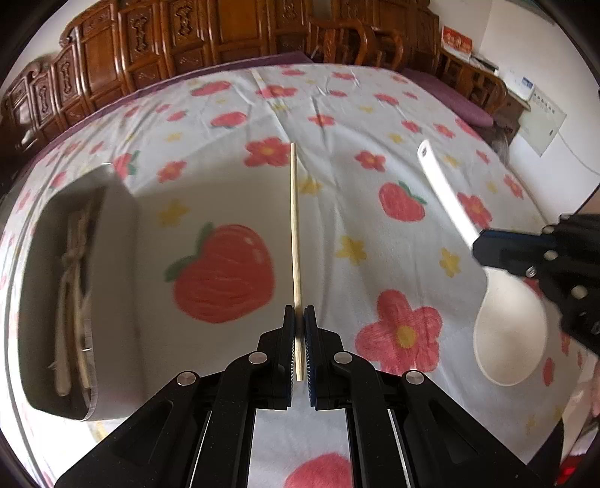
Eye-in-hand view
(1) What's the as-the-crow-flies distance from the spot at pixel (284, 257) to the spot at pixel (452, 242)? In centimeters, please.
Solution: 15.5 centimetres
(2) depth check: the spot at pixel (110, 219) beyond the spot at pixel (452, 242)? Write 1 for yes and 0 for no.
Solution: 0
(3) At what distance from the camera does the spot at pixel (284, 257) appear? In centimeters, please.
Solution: 16.7 centimetres
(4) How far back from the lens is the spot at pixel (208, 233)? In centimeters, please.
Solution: 17.4 centimetres
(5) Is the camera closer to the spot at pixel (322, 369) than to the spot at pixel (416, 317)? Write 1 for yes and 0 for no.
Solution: 1
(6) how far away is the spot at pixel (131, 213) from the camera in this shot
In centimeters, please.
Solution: 16.6 centimetres
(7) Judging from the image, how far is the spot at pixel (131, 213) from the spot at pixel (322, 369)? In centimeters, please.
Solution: 20.0 centimetres
